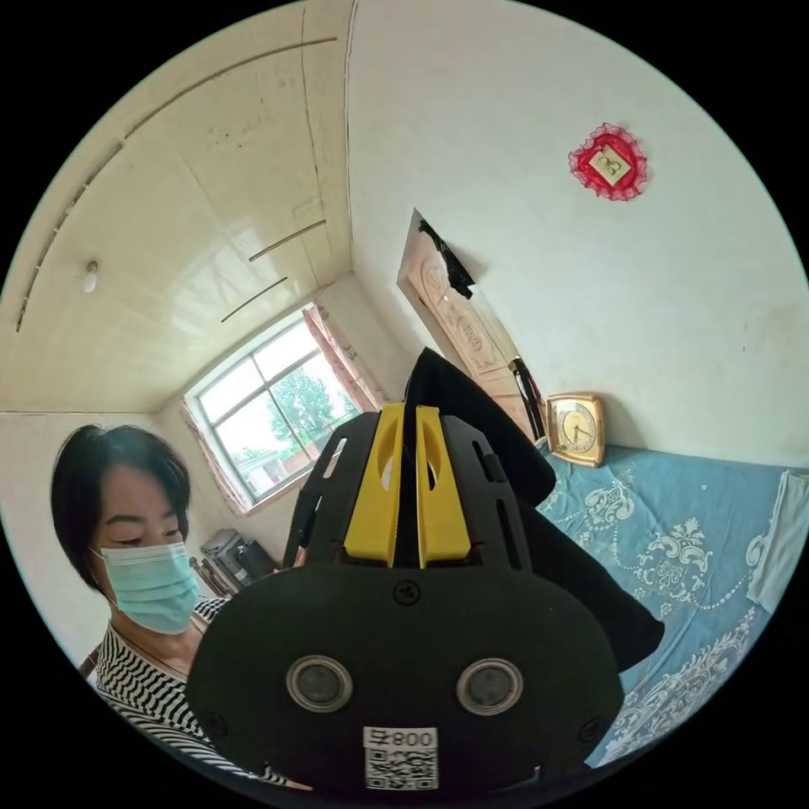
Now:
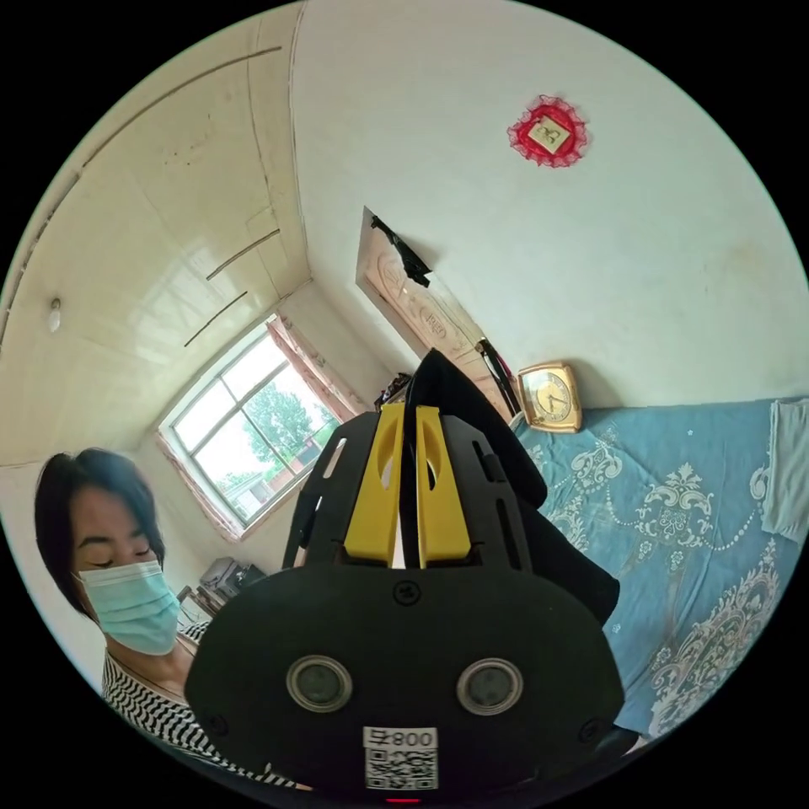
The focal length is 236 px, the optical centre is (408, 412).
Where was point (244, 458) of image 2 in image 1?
[263, 434]
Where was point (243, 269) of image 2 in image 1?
[286, 255]
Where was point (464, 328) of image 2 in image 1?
[500, 344]
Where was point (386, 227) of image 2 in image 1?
[434, 233]
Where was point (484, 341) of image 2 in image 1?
[518, 360]
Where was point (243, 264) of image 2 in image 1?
[286, 250]
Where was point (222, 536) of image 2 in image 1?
[231, 508]
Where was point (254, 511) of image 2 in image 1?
[265, 489]
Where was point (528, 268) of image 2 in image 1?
[574, 298]
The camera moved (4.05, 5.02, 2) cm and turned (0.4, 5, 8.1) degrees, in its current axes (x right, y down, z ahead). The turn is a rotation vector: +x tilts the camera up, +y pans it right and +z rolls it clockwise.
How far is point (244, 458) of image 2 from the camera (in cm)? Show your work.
In image 1: (263, 434)
Lens distortion: too large to triangulate
Depth ~ 326.5 cm
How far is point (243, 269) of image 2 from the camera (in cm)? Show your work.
In image 1: (286, 255)
Lens distortion: too large to triangulate
Depth ~ 191.2 cm
